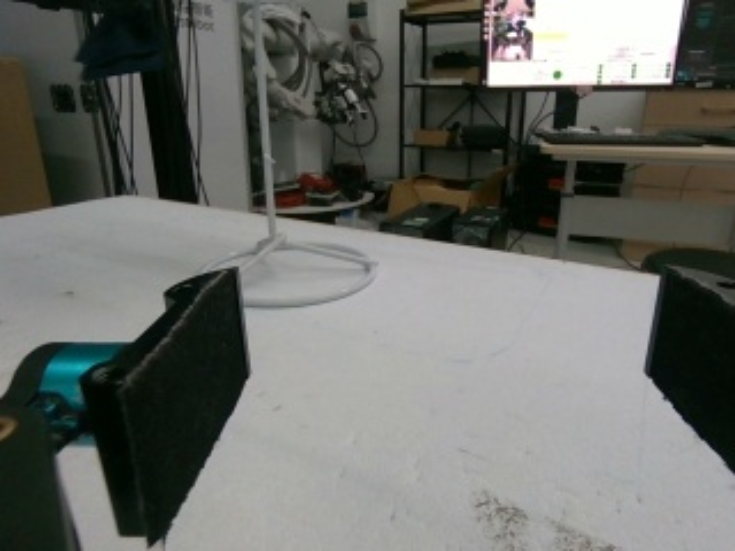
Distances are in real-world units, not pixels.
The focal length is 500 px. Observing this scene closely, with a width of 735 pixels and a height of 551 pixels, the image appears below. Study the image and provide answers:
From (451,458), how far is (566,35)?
5.533 feet

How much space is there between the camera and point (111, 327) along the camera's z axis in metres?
0.312

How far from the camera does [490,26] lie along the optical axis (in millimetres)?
1591

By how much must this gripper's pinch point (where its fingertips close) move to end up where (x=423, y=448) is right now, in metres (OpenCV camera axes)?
(0.008, 0.064, 0.089)

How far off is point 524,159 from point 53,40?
2.206 metres

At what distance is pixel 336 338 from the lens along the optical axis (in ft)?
0.960

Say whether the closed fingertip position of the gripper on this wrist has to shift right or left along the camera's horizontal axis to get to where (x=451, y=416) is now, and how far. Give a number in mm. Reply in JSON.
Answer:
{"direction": "right", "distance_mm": 22}

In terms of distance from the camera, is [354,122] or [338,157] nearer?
[354,122]

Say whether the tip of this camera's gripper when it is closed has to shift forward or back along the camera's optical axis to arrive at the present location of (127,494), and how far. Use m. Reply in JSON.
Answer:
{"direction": "back", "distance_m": 0.047}

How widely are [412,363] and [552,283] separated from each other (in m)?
0.160

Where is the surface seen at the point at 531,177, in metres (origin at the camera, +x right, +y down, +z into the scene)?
(0.936, -0.554, 2.785)

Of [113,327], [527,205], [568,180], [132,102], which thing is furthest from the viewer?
[527,205]

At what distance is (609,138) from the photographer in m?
1.390

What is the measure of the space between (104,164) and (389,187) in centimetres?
176.8

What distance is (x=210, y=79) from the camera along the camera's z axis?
2172 mm

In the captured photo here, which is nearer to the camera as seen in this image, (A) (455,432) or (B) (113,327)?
(A) (455,432)

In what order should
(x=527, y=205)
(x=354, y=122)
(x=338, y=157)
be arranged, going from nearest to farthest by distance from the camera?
(x=527, y=205)
(x=354, y=122)
(x=338, y=157)

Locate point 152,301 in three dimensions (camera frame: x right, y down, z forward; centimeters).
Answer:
(-14.6, 1.8, 35.0)

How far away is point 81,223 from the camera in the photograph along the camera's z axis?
0.556 meters

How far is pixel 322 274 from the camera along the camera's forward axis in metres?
0.398

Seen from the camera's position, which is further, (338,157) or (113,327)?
(338,157)

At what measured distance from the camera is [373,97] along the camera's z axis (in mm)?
3221

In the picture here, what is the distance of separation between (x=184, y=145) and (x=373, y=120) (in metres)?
2.373

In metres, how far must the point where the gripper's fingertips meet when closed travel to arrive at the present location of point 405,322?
0.201

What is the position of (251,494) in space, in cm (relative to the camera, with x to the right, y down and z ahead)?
(-4.1, 7.9, 18.1)

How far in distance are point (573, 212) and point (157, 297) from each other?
5.605 feet

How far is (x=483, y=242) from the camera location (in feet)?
5.831
